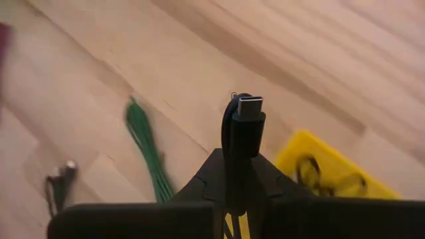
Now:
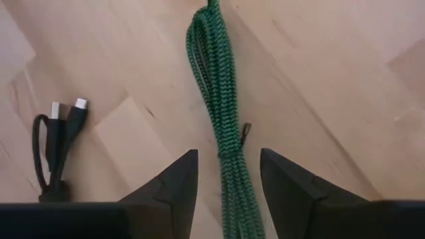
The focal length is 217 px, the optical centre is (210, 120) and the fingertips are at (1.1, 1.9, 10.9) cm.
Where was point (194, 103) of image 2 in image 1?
[134, 149]
